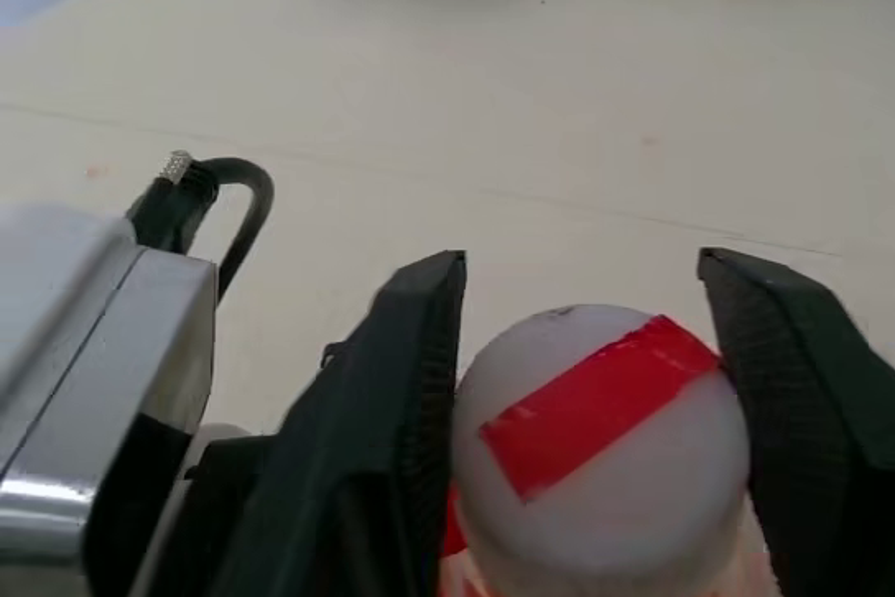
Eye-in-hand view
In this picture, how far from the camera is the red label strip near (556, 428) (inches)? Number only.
3.0
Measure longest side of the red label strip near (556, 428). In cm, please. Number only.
3.0
